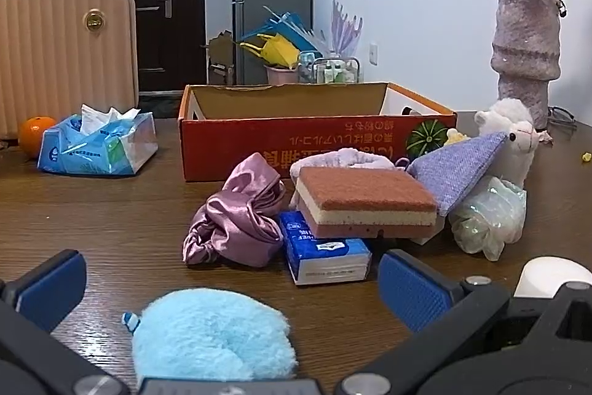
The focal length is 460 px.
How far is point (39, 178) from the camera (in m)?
0.522
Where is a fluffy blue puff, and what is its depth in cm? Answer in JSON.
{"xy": [215, 336], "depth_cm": 21.8}
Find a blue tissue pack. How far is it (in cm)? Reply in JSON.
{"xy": [98, 146], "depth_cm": 52.7}
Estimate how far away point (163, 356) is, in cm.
20.4
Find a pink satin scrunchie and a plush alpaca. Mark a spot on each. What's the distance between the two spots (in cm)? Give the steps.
Pink satin scrunchie: pixel (236, 219), depth ≈ 32.5 cm
Plush alpaca: pixel (513, 139), depth ≈ 34.3 cm
Offset across the image ≈ 24.4 cm
Depth offset = 34.3 - 32.5 = 1.8 cm
Total distance = √(offset across the image² + depth offset²) = √(24.4² + 1.8²) = 24.5 cm
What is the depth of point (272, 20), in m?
2.884
